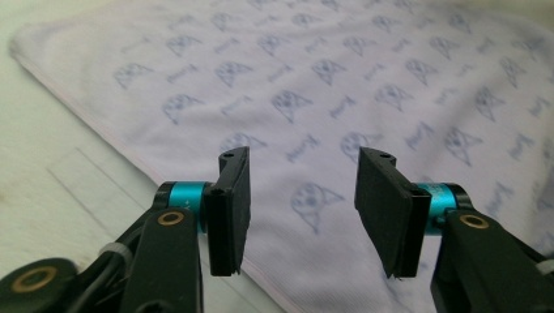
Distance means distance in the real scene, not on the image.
Prompt: Pixel (282, 131) and pixel (285, 142): distance?
Response: 1.0 cm

Prompt: Report the depth value at pixel (1, 94).
Response: 20.8 cm

Prompt: What distance is there between pixel (443, 99) and pixel (1, 94)?
Response: 33.4 cm

Prompt: Could you figure out which of pixel (234, 175) and pixel (443, 99) is farther away?
Response: pixel (443, 99)

Prompt: How much farther from the viewer is pixel (285, 142) than pixel (272, 296)?
Response: 5.5 cm

Prompt: How far would I have to move to get from pixel (272, 296) to pixel (234, 175) in a straight line?
Response: 7.9 cm

Prompt: Checking: how far is pixel (64, 153) from my camera right now?
Response: 17.9 cm

